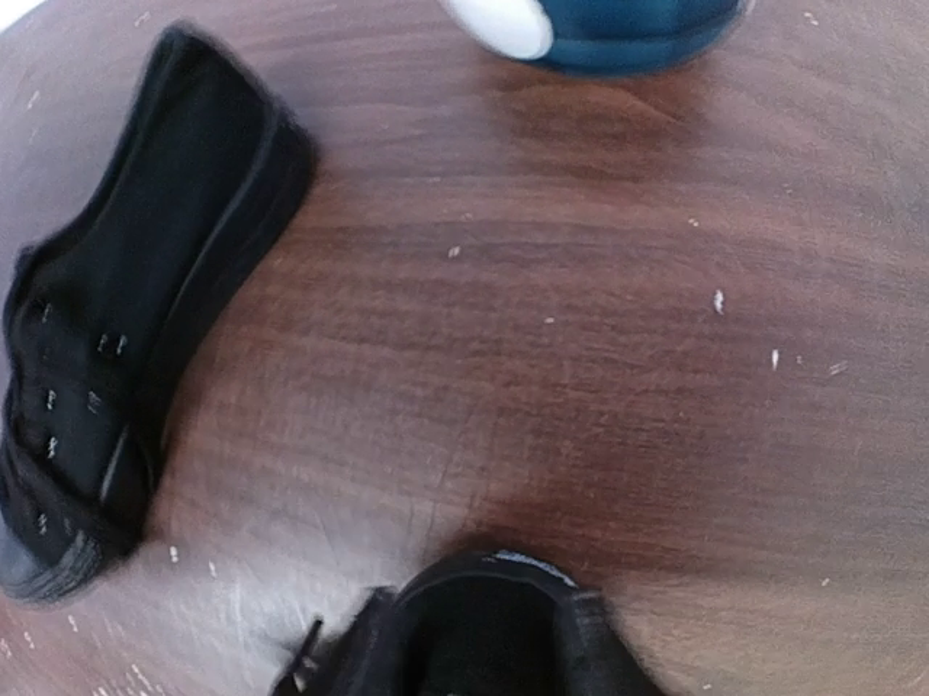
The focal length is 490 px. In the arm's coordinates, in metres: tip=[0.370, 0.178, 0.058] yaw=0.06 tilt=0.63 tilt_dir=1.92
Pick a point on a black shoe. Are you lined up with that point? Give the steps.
Black shoe: at (113, 300)
Going straight down, the gripper lands at: (511, 557)
Offset right in the image ≈ -0.116 m
Offset up in the image ≈ 0.075 m
Image right, in the arm's axes = (cos(yaw), sin(yaw)) = (cos(0.06), sin(0.06)) = (0.998, 0.060)
Image up, in the arm's axes = (-sin(yaw), cos(yaw)) = (-0.060, 0.998)
Move = offset right × image right + offset up × image up = -0.116 × (0.998, 0.060) + 0.075 × (-0.060, 0.998) = (-0.120, 0.068) m
New position = tip + move = (0.370, 0.178) + (-0.120, 0.068) = (0.250, 0.246) m
Distance to move = √((-0.120)² + 0.068²) = 0.138 m
Lined up (within 0.02 m)? 0.138 ≥ 0.02, so no
